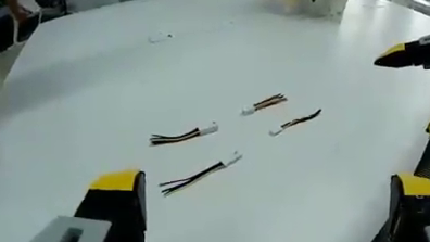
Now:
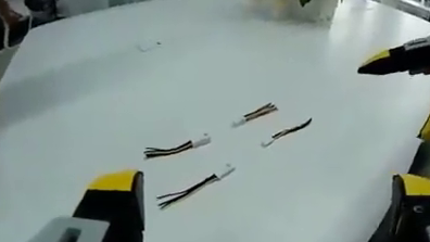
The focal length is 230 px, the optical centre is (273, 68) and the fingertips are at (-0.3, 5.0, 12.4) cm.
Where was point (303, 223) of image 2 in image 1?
[310, 214]
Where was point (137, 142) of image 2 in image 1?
[142, 130]
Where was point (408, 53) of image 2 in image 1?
[423, 48]
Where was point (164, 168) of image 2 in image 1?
[170, 155]
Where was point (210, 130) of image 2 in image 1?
[218, 119]
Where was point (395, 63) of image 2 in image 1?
[410, 57]
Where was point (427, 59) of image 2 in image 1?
out of view
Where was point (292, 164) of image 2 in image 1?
[301, 154]
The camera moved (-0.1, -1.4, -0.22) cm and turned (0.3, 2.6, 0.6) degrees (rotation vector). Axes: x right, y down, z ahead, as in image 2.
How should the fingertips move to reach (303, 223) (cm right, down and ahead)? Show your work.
Same point in image 1: (310, 214)
Lens distortion: too large to triangulate
Estimated depth ≈ 20.0 cm
Right of the camera ≈ 3.1 cm
Down from the camera ≈ 16.2 cm
From the fingertips = (right, down, depth) - fingertips = (3.1, 16.2, 20.0) - (-0.3, 5.0, 12.4) = (3.4, 11.2, 7.6) cm
If I closed now, would that point be between the fingertips? no
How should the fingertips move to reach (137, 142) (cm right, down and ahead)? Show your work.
Same point in image 1: (142, 130)
Lens distortion: too large to triangulate
Estimated depth ≈ 26.2 cm
Right of the camera ≈ -18.7 cm
Down from the camera ≈ 10.1 cm
From the fingertips = (right, down, depth) - fingertips = (-18.7, 10.1, 26.2) - (-0.3, 5.0, 12.4) = (-18.4, 5.1, 13.8) cm
If I closed now, would that point be between the fingertips? no
